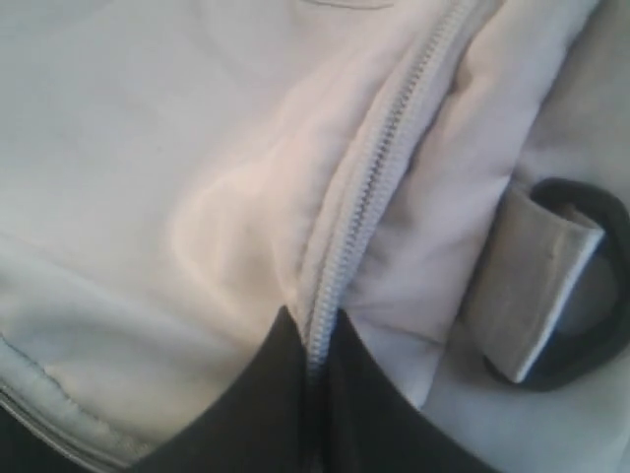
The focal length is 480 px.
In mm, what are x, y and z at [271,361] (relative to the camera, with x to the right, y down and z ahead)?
(-8, 27, 89)

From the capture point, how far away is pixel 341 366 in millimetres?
89

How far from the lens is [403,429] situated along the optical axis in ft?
0.232

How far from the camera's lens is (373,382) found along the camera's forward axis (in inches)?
3.31

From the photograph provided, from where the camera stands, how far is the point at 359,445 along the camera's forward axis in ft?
0.214

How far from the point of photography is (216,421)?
0.071 meters

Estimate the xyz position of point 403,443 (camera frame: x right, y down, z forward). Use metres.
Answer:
(0.012, 0.031, 0.067)

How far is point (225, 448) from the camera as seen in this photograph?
6.3 cm

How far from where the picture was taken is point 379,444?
0.217 feet

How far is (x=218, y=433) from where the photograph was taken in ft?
0.220

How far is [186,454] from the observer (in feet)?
0.201
